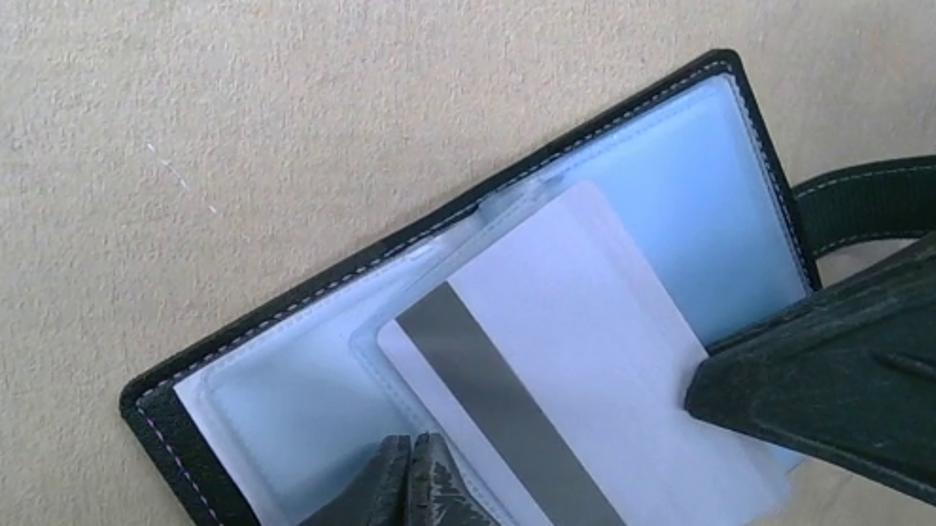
- I'm aiming for the white credit card at (551, 358): left or right from here?
- Right.
